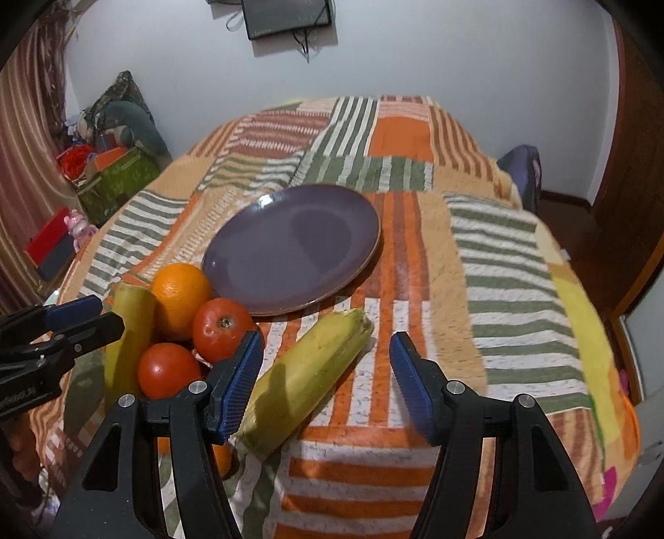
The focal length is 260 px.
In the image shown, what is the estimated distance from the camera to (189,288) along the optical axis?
0.183m

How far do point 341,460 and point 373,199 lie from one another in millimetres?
287

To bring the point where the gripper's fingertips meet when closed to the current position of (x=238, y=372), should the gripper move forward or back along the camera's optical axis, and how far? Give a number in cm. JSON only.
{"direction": "back", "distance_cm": 4.5}

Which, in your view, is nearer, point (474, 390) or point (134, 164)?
point (474, 390)

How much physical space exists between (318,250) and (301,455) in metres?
0.187

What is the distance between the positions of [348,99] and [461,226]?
1.625ft

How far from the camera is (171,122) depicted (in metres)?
1.152

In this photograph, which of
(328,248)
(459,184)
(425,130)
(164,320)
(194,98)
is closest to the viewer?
(164,320)

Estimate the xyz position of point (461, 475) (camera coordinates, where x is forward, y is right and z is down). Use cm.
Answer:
(3.8, 3.1, 4.5)

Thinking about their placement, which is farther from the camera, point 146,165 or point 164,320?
point 146,165

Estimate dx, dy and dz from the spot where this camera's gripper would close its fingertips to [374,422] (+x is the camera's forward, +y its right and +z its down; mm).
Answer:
(0, 28, 49)

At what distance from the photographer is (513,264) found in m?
0.211

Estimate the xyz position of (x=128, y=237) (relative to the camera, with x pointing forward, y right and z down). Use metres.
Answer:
(0.330, -0.324, -0.062)

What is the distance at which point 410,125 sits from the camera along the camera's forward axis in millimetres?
448

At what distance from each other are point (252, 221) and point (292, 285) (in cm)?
12.3

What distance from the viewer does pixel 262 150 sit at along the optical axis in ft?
1.453

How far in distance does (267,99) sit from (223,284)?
4.168 feet

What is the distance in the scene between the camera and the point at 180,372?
0.455 ft

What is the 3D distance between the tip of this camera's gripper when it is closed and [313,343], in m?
0.022

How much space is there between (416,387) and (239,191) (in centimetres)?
38.1

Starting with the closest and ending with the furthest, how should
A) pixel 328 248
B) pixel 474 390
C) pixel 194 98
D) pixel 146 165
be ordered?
pixel 474 390
pixel 328 248
pixel 194 98
pixel 146 165

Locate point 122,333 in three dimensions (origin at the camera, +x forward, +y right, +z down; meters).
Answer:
(0.124, -0.130, 0.038)

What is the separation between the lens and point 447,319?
0.187m

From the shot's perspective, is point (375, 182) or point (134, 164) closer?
point (375, 182)

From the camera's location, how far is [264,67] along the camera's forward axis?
94.9 cm

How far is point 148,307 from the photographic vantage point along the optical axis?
0.151m

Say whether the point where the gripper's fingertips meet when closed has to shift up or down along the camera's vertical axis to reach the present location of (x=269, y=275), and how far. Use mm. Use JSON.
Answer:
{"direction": "up", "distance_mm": 36}
